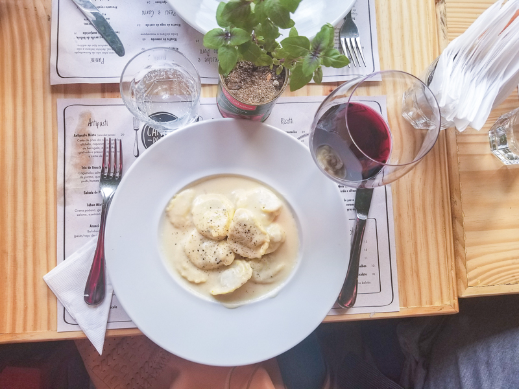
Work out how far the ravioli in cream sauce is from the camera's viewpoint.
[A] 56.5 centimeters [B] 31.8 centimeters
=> [A]
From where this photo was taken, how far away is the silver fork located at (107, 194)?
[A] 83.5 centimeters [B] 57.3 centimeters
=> [B]
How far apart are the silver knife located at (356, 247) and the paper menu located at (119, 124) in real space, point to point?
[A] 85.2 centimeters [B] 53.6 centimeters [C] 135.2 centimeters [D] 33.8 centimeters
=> [D]
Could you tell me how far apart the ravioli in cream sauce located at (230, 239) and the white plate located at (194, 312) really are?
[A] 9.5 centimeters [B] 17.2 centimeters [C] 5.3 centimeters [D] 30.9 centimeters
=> [A]
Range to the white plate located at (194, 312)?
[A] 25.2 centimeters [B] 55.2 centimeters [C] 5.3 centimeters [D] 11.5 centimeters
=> [B]
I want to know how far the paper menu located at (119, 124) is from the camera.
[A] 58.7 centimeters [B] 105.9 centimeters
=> [A]
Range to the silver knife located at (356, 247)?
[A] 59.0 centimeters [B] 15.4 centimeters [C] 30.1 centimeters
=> [A]
